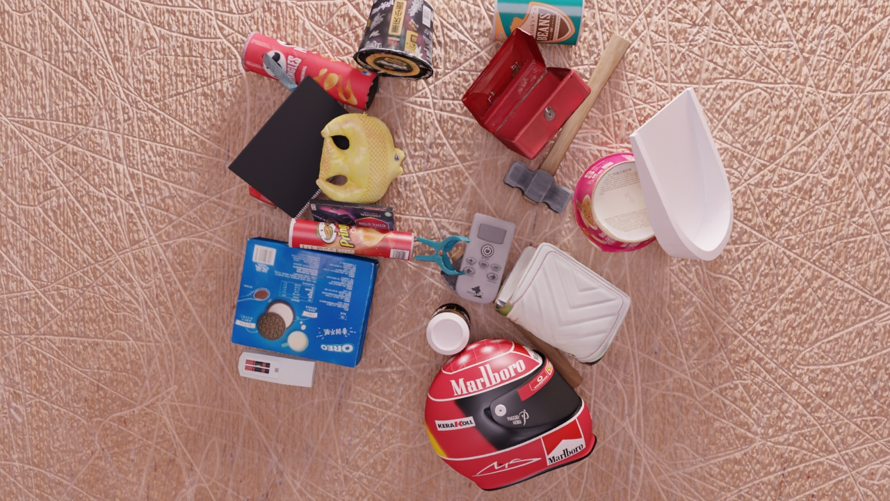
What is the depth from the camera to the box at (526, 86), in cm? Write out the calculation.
Edge pixels: (573, 70), (508, 148)
Physical span across the line of sight: about 17.2 cm
Span in pixels = sqrt((573 - 508)^2 + (148 - 70)^2) = 102 px
Focal length: about 640 px
Depth = focal length * physical span / span in pixels = 640 * 17.2 / 102 = 107.9 cm
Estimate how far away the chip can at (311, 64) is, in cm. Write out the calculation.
Edge pixels: (243, 48), (376, 93)
Physical span across the line of sight: about 24.7 cm
Span in pixels = sqrt((376 - 243)^2 + (93 - 48)^2) = 140 px
Depth = focal length * physical span / span in pixels = 640 * 24.7 / 140 = 112.9 cm
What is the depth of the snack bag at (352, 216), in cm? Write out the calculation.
Edge pixels: (310, 209), (394, 220)
Physical span across the line of sight: about 15.3 cm
Span in pixels = sqrt((394 - 310)^2 + (220 - 209)^2) = 85 px
Depth = focal length * physical span / span in pixels = 640 * 15.3 / 85 = 115.2 cm
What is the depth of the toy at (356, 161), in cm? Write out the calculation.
Edge pixels: (360, 113), (360, 203)
Physical span across the line of sight: about 15.9 cm
Span in pixels = 203 - 113 = 90 px
Depth = focal length * physical span / span in pixels = 640 * 15.9 / 90 = 113.1 cm
